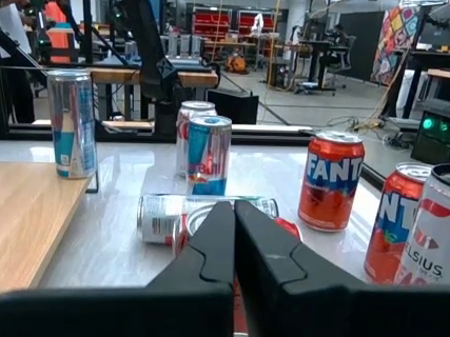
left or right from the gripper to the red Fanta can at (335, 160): right
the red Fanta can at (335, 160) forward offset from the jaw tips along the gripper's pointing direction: 28.9 centimetres
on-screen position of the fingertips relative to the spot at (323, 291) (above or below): above
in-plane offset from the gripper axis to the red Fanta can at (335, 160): right 15.3 centimetres; down 8.2 centimetres
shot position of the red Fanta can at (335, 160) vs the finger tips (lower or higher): higher
